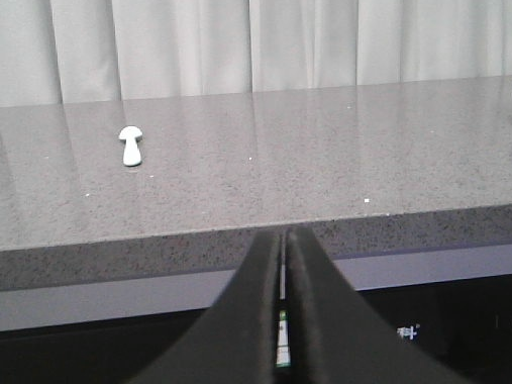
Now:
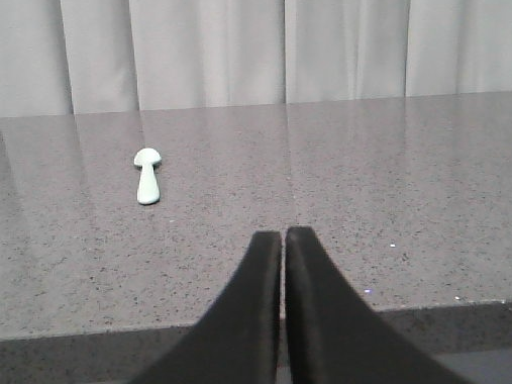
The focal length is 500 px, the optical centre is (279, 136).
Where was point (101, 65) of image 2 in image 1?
[87, 60]
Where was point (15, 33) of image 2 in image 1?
[10, 33]
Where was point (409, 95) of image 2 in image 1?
[359, 84]
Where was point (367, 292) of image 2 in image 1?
[293, 212]
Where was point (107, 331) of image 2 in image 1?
[105, 240]
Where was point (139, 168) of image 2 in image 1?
[124, 141]
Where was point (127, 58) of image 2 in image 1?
[111, 53]
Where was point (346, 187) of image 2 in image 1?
[292, 151]
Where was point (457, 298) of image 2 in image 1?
[356, 213]
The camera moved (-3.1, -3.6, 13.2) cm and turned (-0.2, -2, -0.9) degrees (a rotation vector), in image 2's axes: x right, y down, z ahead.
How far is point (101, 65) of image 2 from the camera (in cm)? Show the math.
In image 1: (87, 60)
Lens distortion: small
Without the rotation = (87, 60) rotated by (0.2, 2, 0.9) degrees = (108, 56)
Parallax in y = 56 - 65 = -9 px, too small to triangulate
Estimated depth ~ 91.0 cm
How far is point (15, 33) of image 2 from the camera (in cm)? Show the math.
In image 1: (10, 33)
Lens distortion: small
Without the rotation = (10, 33) rotated by (0.2, 2, 0.9) degrees = (34, 29)
Parallax in x = 34 - 15 = 19 px
Pixels from centre = 34 - 279 = -245 px
Depth = (focal length * move right - pixels from centre * move ahead) / parallax = (500 * (-3.1) - (-245) * 13.2) / 19 = (-1550 - (-3234)) / 19 = 1684 / 19 = 88.6 cm
